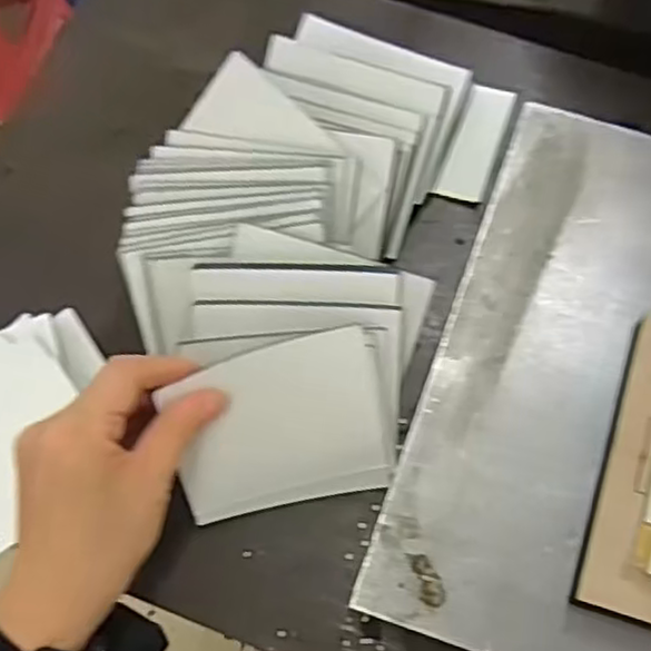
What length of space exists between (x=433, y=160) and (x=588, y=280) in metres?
0.12

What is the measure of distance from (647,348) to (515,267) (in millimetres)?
85

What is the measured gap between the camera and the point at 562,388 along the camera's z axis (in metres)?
0.41

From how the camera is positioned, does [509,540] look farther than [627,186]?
No

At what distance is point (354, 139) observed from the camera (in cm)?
44.7

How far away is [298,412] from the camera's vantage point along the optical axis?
0.40 metres

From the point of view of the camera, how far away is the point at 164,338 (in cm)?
42.8

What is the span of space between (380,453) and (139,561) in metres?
0.14

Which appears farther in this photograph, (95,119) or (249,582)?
(95,119)

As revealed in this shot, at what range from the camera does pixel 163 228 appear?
0.43 meters

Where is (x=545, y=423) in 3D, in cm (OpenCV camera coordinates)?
(11.9, 5.4, 40.4)

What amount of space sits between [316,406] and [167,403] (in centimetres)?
7.7

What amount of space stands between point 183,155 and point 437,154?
0.15m

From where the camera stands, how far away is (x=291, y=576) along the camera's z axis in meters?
0.40

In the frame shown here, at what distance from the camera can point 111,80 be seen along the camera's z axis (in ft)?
1.77

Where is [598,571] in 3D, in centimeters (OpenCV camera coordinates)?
(13.2, 11.9, 35.1)

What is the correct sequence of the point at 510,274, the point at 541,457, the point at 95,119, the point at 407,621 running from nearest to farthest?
the point at 407,621, the point at 541,457, the point at 510,274, the point at 95,119

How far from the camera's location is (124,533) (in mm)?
330

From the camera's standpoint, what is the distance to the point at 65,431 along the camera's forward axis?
0.32m

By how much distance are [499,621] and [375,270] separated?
0.623 ft

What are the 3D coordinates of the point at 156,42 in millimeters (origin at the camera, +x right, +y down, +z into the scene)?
(-111, -182, 552)

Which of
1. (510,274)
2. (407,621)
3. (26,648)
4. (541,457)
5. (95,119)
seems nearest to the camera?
(26,648)

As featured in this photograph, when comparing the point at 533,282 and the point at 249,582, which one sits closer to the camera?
the point at 249,582
